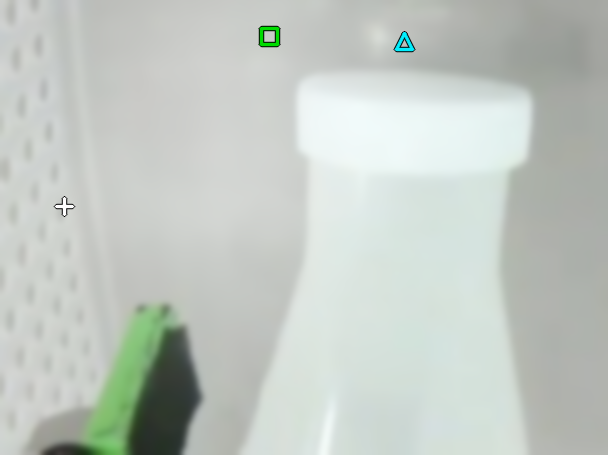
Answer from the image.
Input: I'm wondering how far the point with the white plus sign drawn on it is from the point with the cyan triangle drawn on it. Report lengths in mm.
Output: 107 mm
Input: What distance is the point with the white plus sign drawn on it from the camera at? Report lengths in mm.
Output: 216 mm
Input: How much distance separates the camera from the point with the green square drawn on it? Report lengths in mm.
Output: 194 mm
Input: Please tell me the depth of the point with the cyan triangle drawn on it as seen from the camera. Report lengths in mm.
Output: 190 mm
